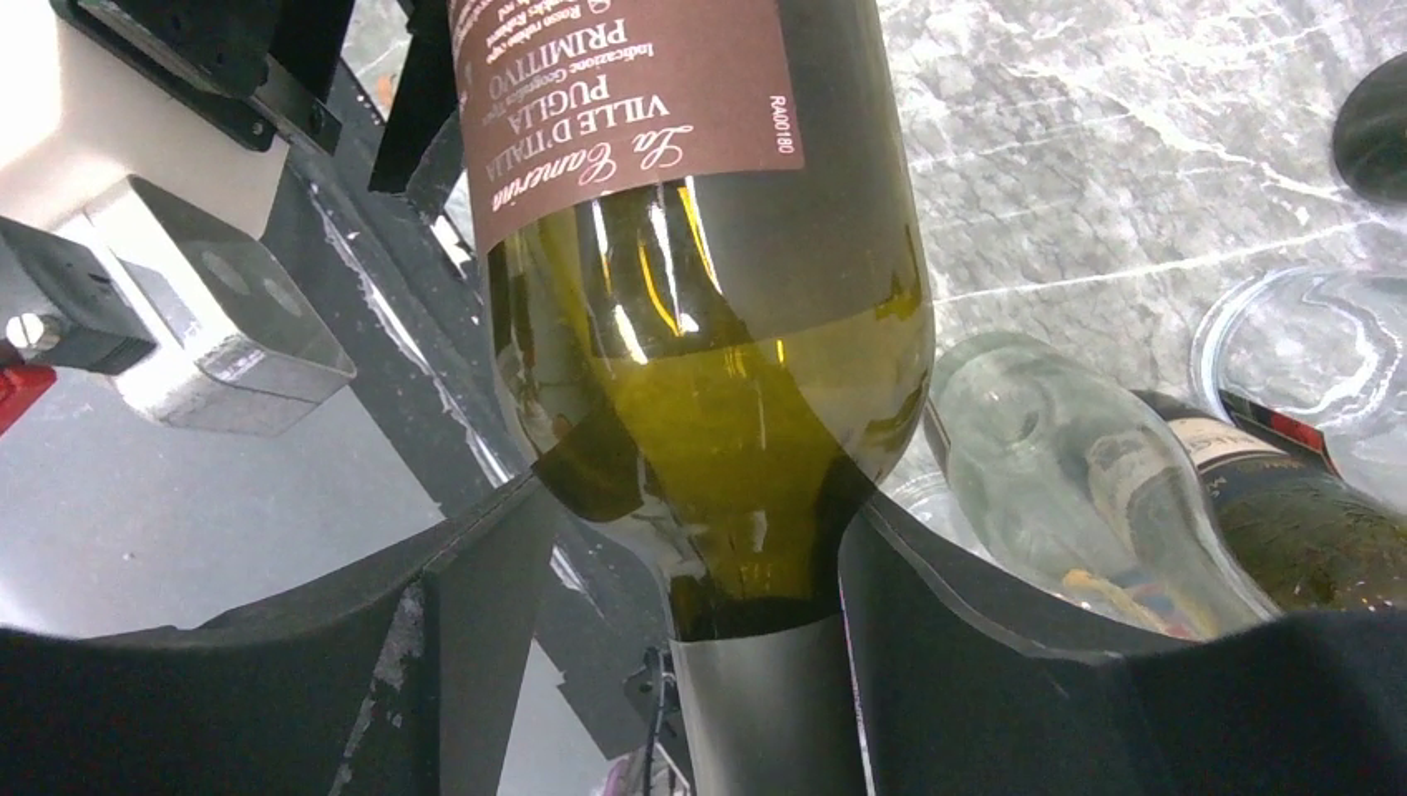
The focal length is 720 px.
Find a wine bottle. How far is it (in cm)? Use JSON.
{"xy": [691, 194], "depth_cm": 9.2}
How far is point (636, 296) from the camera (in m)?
0.09
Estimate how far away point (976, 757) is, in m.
0.07
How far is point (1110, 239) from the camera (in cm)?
37.7
